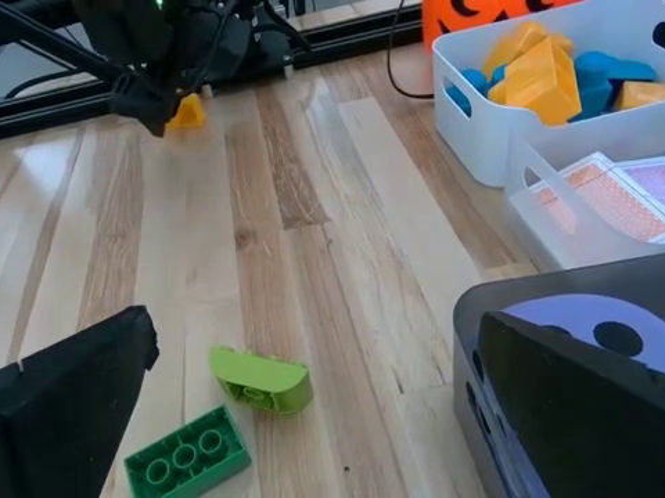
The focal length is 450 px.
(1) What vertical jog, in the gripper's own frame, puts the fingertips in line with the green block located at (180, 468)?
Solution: 14.1 cm down
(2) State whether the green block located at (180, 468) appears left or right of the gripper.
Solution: left
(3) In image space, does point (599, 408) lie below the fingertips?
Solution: yes
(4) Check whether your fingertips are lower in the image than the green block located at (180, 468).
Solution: no
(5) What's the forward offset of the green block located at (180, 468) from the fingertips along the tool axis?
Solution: 9.3 cm
